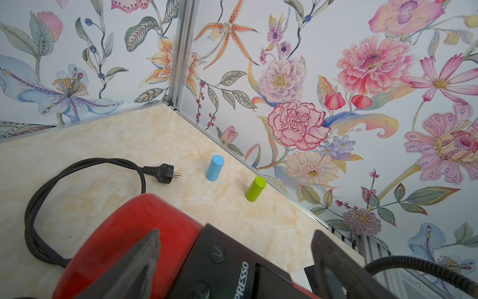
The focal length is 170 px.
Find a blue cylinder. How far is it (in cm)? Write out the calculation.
Location: (216, 164)
Edge pixels: (210, 180), (220, 155)
Span in pixels = √((220 - 210)² + (180 - 155)²) = 27 px
True span ≈ 6.3 cm
Distance = focal length · true span / span in pixels = 170 · 6.3 / 27 = 39.7 cm
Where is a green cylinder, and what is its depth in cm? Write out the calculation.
Location: (259, 184)
Edge pixels: (248, 199), (263, 178)
Span in pixels = √((263 - 248)² + (199 - 178)²) = 26 px
True span ≈ 6.3 cm
Distance = focal length · true span / span in pixels = 170 · 6.3 / 26 = 41.2 cm
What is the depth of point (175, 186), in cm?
35.8
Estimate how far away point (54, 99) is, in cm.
34.9
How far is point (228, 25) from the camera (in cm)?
45.6
